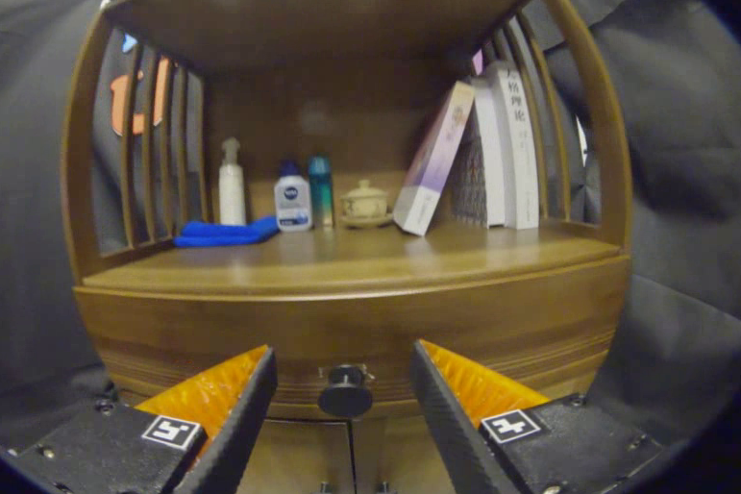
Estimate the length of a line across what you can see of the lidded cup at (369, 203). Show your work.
Real size ≈ 7.4 cm
Opposite edges: (340, 203), (388, 203)
Size in the image = 388 - 340 = 48 px
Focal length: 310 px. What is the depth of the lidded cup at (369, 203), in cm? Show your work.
Distance from the camera = focal length · real size / size in the image = 310 · 7.4 / 48 = 47.8 cm
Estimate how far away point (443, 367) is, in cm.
11.9
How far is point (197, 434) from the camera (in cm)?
6.0
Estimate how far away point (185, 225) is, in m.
0.429
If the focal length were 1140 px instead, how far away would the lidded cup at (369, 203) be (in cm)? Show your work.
Distance from the camera = focal length · real size / size in the image = 1140 · 7.4 / 48 = 175.8 cm
